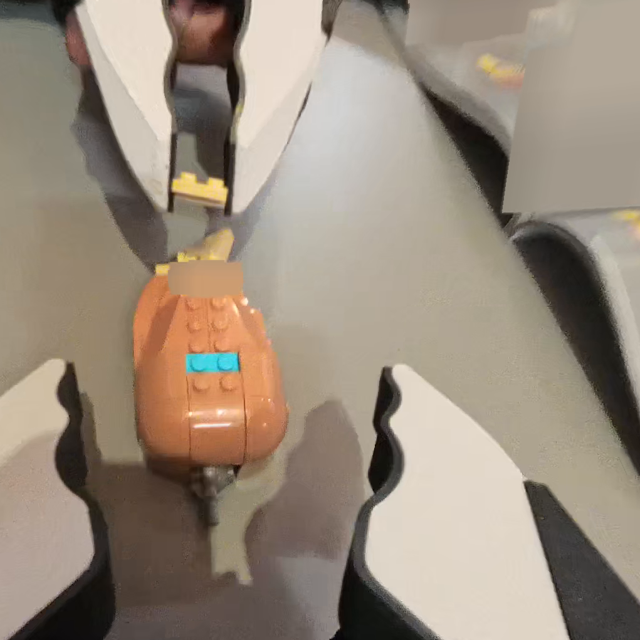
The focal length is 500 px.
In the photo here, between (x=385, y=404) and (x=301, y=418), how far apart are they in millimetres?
65

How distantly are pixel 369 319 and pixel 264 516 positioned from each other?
0.091 metres

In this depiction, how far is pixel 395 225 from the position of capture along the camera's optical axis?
0.802ft

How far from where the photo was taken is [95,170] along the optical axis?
0.720 feet

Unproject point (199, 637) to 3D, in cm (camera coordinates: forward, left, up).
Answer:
(13.3, 3.5, -9.3)

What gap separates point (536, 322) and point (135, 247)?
0.557 ft

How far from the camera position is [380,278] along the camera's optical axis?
0.225 meters

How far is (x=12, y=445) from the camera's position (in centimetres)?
8.2

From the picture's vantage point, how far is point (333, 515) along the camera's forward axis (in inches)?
6.46

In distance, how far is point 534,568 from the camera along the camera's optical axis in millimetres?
76

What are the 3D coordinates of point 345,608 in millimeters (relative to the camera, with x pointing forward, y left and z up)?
(75, -4, -45)

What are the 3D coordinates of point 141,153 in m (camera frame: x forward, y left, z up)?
(0.149, 0.053, 0.048)

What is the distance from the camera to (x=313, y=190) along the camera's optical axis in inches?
9.62

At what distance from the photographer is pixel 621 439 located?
0.210 meters

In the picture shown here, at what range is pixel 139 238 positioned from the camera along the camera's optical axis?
0.676 ft
